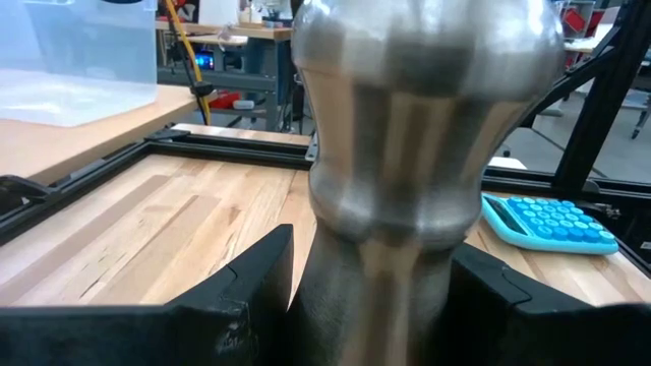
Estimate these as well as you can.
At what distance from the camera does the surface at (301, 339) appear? About 3.0 inches from the camera.
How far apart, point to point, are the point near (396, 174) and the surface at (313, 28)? roughly 1.2 inches
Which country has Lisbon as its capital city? Lisbon is the capital of Portugal.
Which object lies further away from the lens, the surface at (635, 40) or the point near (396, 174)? the surface at (635, 40)
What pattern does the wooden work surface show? It shows joined strips of wood in lighter and darker tan shades with visible grain.
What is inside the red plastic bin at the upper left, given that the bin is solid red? The bin isn't red; it's clear and bluish.
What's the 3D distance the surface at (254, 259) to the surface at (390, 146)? Close to 1.6 inches.
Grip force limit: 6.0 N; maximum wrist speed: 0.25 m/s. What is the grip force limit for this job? The grip force limit is 6.0 N.
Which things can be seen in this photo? A shiny metal object between black gripper fingers, a blue item with rows of round buttons, a translucent plastic bin, wooden surfaces and black frame bars are in view.
